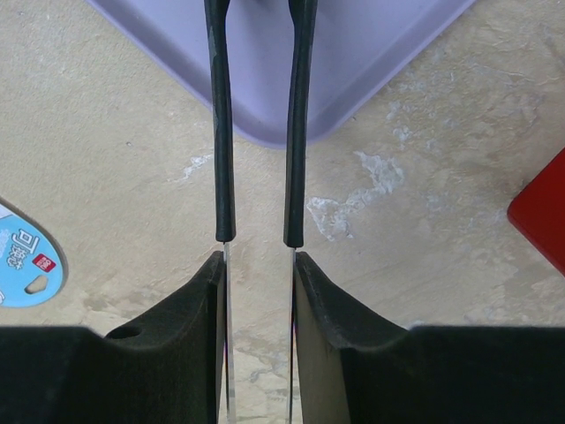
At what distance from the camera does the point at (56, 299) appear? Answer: 24.9 centimeters
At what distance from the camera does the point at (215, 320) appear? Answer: 9.3 centimeters
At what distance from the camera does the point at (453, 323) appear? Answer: 27.5 centimeters
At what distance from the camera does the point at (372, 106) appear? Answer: 19.2 centimeters
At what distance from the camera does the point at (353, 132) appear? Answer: 19.9 centimeters
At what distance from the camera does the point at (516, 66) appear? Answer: 18.5 centimeters
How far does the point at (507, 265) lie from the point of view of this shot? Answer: 24.9 centimeters
